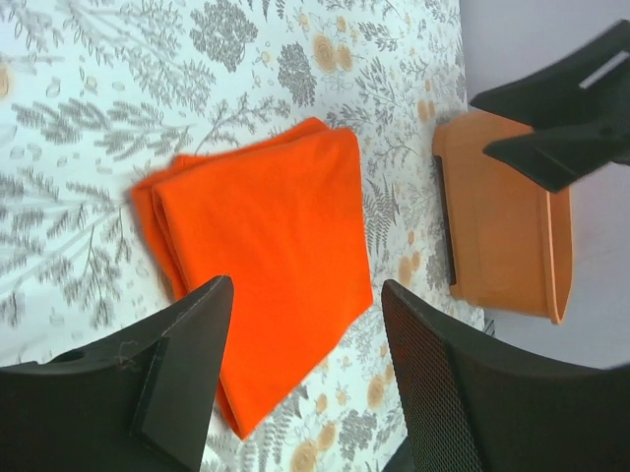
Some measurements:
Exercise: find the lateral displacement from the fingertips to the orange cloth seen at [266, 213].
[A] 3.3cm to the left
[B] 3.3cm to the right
A
